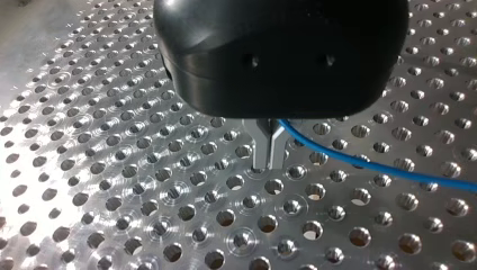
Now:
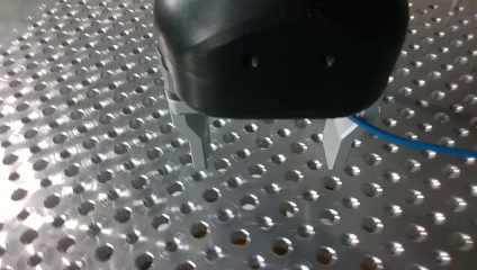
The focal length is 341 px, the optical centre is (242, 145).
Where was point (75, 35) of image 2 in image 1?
[115, 37]
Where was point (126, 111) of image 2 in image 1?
[174, 108]
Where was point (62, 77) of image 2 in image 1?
[107, 79]
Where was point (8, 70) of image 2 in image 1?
[54, 77]
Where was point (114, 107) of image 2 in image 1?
[161, 105]
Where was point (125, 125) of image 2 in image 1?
[175, 122]
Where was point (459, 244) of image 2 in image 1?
out of view
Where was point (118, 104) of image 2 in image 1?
[165, 101]
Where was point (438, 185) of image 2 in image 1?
out of view
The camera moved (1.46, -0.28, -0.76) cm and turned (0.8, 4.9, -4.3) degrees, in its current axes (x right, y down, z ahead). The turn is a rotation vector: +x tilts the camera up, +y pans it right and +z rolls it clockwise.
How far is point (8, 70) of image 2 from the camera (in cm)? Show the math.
Same point in image 1: (54, 77)
Lens distortion: small
With the camera's turn undone = (54, 77) rotated by (-0.8, -4.9, 4.3) degrees = (21, 63)
Parallax in x = 21 - 8 = 13 px
Pixels from centre = 21 - 242 = -221 px
Depth = (focal length * move right - pixels from centre * move ahead) / parallax = (341 * 1.46 - (-221) * (-0.76)) / 13 = (497.86 - 167.96) / 13 = 329.9 / 13 = 25.4 cm
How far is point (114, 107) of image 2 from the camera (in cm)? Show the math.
Same point in image 1: (161, 105)
Lens distortion: small
With the camera's turn undone = (161, 105) rotated by (-0.8, -4.9, 4.3) degrees = (133, 102)
Parallax in x = 133 - 114 = 19 px
Pixels from centre = 133 - 242 = -109 px
Depth = (focal length * move right - pixels from centre * move ahead) / parallax = (341 * 1.46 - (-109) * (-0.76)) / 19 = (497.86 - 82.84) / 19 = 415.02 / 19 = 21.8 cm
